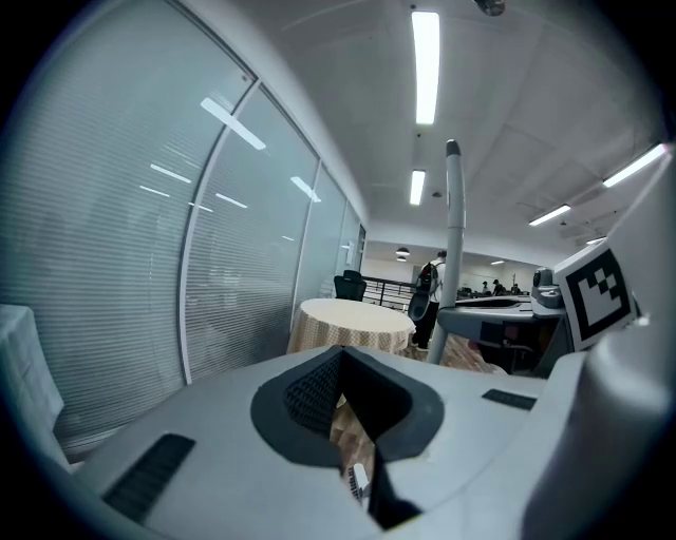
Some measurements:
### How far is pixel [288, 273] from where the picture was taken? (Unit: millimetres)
Looks like 1534 mm.

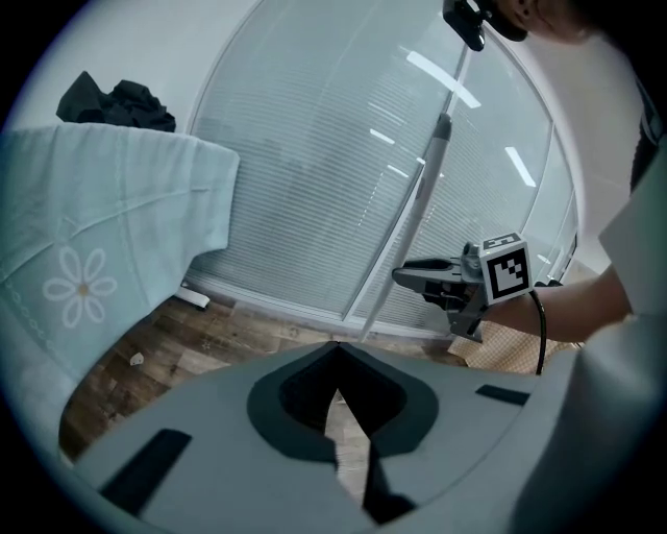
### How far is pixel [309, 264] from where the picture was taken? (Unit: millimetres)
Looks like 801 mm.

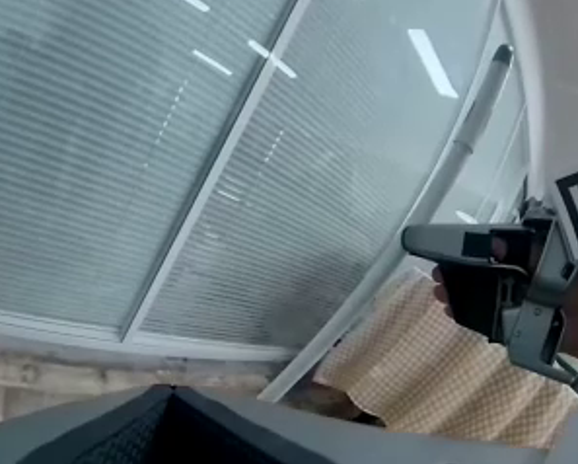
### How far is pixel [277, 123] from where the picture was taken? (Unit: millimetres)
Looks like 845 mm.

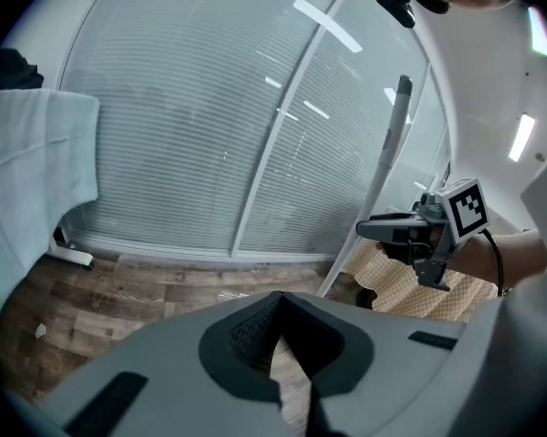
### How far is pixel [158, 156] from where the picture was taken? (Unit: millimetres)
Looks like 498 mm.

